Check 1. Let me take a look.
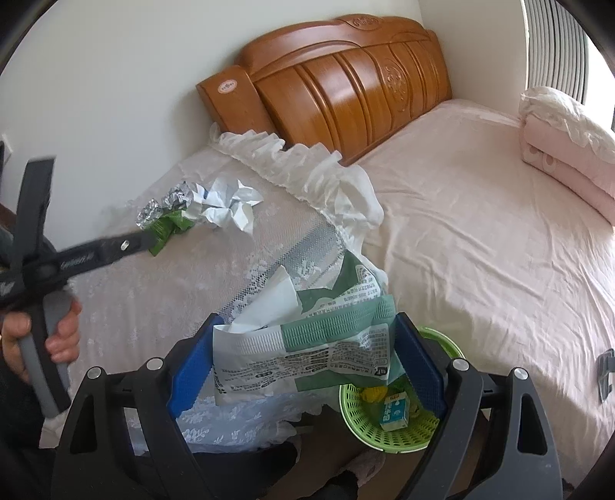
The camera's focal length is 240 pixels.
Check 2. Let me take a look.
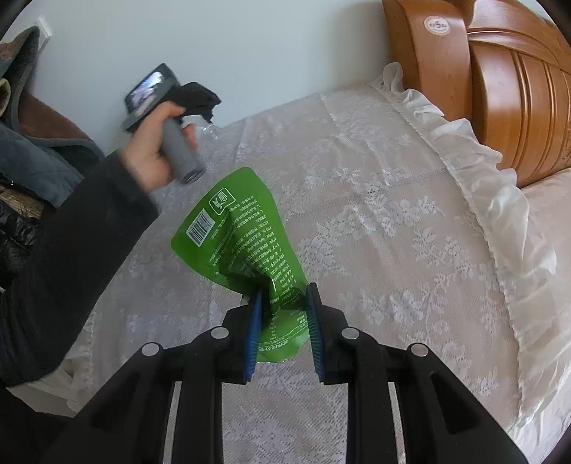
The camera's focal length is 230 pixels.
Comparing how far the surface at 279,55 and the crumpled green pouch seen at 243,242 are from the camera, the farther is the surface at 279,55.
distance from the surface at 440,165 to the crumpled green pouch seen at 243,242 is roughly 0.249 m
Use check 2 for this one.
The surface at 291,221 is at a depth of 0.252 m.
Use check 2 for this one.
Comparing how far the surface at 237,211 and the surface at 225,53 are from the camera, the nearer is the surface at 237,211.
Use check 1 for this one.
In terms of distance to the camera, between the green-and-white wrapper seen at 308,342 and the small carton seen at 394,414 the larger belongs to the small carton.
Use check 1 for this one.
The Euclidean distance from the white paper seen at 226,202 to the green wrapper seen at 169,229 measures 0.125 m.
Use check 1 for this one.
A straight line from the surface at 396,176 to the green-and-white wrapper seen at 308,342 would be 0.792 m long.
